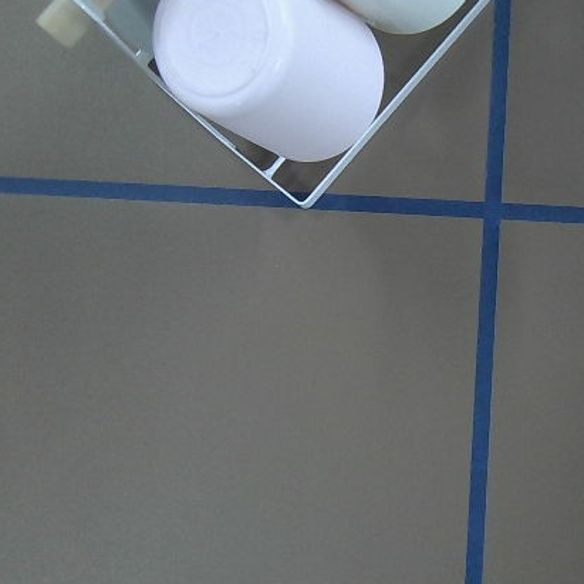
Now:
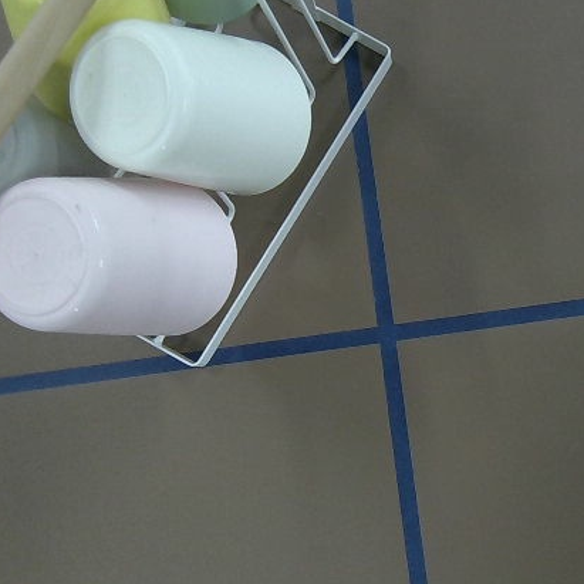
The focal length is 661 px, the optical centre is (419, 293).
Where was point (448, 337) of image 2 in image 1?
[552, 225]
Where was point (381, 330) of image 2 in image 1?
[487, 206]
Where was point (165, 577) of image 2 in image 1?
[240, 401]
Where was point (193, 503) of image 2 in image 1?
[277, 337]
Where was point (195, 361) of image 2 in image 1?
[301, 201]
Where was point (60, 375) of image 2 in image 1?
[165, 191]
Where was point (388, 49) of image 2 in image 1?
out of view
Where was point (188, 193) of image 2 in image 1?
[350, 16]
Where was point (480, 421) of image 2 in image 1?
[568, 312]
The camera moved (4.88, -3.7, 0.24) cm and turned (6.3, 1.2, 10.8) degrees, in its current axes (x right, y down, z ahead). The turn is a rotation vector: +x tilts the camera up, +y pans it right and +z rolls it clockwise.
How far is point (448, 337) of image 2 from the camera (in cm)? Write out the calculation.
In image 1: (552, 225)
Lens distortion: small
With the camera's turn undone = (552, 225) rotated by (-6.3, -1.2, -10.8) degrees = (529, 275)
Shift in x = 529 - 448 = 81 px
Pixels from centre = 529 - 419 = 110 px
Depth = (focal length * move right - pixels from centre * move ahead) / shift = (661 * 4.88 - 110 * 0.24) / 81 = (3225.68 - 26.4) / 81 = 3199.28 / 81 = 39.5 cm
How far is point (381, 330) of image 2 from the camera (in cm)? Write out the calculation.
In image 1: (487, 206)
Lens distortion: small
With the camera's turn undone = (487, 206) rotated by (-6.3, -1.2, -10.8) degrees = (462, 269)
Shift in x = 462 - 381 = 81 px
Pixels from centre = 462 - 419 = 43 px
Depth = (focal length * move right - pixels from centre * move ahead) / shift = (661 * 4.88 - 43 * 0.24) / 81 = (3225.68 - 10.32) / 81 = 3215.36 / 81 = 39.7 cm
